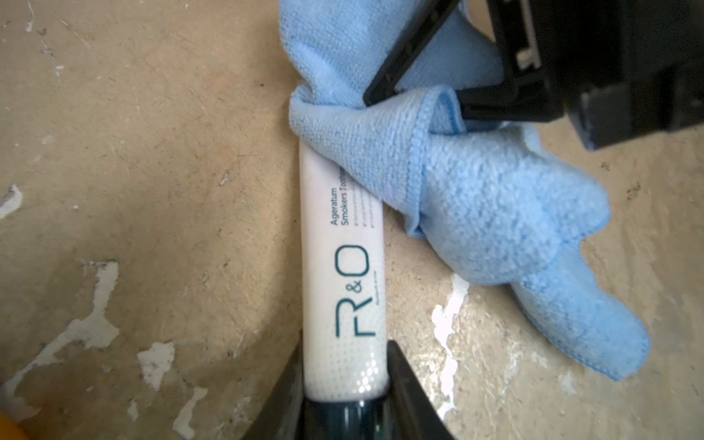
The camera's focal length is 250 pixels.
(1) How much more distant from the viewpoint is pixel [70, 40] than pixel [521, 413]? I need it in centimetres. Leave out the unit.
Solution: 3.4
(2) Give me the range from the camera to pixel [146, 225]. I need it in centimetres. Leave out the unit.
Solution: 11.5
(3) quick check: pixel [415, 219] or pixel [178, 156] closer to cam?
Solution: pixel [415, 219]
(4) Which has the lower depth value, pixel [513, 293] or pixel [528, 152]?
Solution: pixel [528, 152]
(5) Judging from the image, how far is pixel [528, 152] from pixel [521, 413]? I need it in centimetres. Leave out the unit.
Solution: 10.5
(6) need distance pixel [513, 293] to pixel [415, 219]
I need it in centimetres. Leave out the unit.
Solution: 6.9
